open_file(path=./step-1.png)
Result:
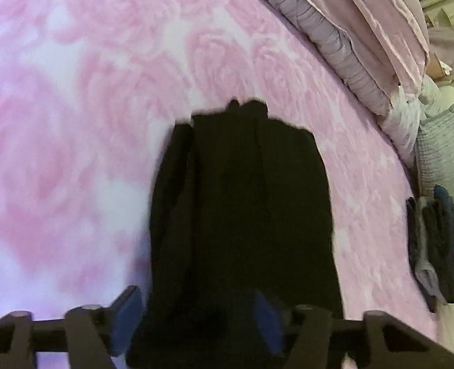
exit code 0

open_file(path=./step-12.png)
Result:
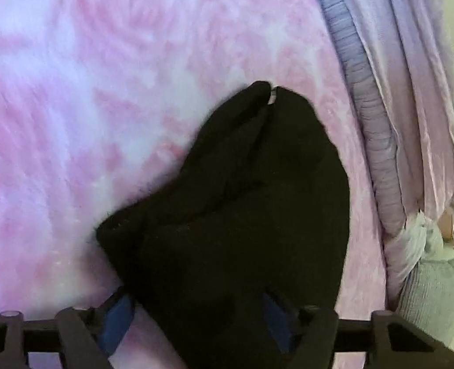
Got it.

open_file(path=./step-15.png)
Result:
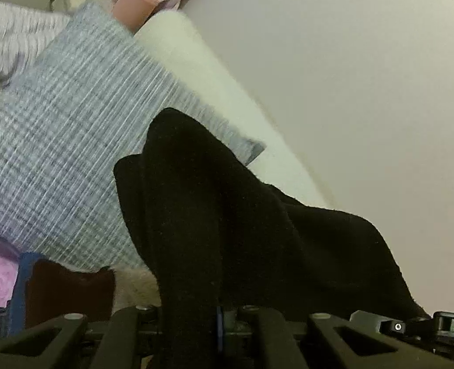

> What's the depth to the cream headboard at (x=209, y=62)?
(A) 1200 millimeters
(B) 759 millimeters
B
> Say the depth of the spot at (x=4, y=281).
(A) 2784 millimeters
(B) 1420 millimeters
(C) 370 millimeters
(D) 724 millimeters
C
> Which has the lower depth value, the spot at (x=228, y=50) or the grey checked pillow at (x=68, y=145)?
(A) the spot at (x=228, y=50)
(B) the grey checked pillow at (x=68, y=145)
B
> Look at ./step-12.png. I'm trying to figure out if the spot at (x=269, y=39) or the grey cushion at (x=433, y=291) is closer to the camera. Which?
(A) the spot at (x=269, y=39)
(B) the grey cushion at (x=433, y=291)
A
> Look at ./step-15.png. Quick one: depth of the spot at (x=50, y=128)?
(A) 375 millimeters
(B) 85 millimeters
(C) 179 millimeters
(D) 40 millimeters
A
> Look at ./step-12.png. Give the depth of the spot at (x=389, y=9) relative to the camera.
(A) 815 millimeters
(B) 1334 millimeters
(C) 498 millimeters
C
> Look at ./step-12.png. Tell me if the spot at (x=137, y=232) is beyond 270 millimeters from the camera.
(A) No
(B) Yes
A
